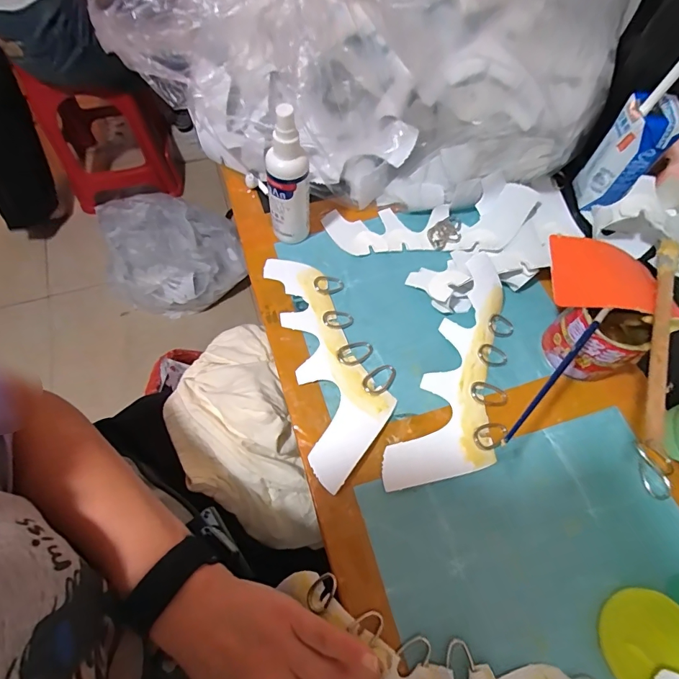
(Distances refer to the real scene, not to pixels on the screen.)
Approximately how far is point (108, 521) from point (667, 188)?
60.7cm

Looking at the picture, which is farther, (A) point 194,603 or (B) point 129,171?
(B) point 129,171

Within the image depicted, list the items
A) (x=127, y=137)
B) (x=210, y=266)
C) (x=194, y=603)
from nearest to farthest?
(x=194, y=603) < (x=210, y=266) < (x=127, y=137)

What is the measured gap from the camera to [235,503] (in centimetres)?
44.9

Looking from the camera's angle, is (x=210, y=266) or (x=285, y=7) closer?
(x=285, y=7)

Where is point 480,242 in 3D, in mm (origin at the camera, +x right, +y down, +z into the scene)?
(143, -98, 423)

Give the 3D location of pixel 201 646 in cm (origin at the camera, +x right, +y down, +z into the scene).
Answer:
(-8.6, 19.0, 24.0)

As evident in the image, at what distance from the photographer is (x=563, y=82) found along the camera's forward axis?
1.285ft

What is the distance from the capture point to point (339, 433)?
336 mm

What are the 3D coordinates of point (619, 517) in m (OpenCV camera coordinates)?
(0.220, 0.141, 0.319)

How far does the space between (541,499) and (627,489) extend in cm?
7.4

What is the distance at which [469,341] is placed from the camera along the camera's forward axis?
37.9 centimetres

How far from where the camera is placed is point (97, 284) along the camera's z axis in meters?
1.18

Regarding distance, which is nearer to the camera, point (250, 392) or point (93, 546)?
point (93, 546)

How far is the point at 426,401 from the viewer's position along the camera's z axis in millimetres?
358

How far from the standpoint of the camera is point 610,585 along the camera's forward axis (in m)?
0.29

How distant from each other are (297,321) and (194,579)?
22.4 centimetres

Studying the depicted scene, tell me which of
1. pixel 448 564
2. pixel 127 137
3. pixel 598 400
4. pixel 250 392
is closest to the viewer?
pixel 448 564

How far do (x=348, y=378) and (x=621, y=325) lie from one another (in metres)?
0.24

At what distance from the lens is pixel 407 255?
43.0 centimetres

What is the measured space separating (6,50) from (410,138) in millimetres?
994

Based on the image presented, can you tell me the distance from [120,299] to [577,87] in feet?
3.82

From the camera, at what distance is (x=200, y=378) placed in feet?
1.63
